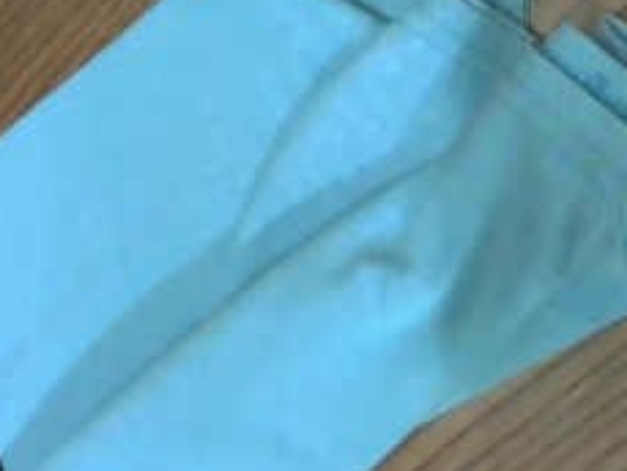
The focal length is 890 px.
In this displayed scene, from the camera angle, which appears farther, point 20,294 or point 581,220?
point 20,294

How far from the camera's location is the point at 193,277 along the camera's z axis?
0.990 feet

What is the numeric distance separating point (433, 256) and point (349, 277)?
29mm

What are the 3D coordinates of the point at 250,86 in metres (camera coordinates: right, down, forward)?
(-0.019, -0.047, 0.280)

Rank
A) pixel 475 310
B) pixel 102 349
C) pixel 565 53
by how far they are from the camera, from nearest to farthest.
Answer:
pixel 565 53 → pixel 475 310 → pixel 102 349

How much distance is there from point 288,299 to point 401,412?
0.051 m

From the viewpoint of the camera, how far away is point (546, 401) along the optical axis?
0.272 m

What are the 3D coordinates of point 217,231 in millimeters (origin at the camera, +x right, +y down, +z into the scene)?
(-30, -2, 295)

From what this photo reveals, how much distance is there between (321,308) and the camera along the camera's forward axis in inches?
11.38

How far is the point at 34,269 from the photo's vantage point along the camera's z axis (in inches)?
12.62

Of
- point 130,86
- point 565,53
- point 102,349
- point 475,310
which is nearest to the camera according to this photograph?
point 565,53

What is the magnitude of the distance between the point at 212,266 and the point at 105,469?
0.086 m

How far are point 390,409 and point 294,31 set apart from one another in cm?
12.3

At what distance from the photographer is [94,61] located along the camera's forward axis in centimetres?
29.6

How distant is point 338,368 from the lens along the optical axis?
0.292 meters

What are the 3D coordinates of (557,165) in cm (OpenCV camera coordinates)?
(7.2, -2.1, 25.5)

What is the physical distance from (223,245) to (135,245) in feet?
0.103

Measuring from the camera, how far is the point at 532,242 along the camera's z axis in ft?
0.860

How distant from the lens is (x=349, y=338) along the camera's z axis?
0.946 ft

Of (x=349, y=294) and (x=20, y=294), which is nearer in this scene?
(x=349, y=294)

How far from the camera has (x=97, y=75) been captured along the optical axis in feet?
0.975

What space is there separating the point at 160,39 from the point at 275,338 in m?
0.103

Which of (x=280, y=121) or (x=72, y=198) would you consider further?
(x=72, y=198)
